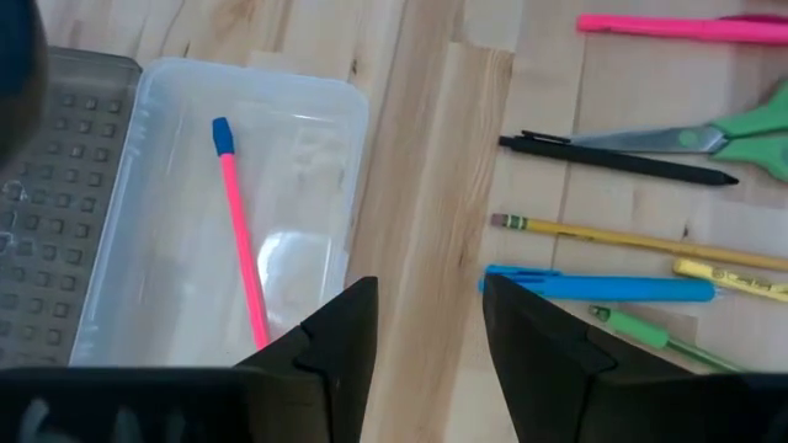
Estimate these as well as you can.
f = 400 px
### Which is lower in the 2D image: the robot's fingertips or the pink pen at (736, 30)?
the robot's fingertips

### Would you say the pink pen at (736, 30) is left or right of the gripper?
right

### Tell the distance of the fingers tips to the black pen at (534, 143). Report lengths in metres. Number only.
0.174

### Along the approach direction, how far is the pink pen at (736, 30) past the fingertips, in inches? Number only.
7.0

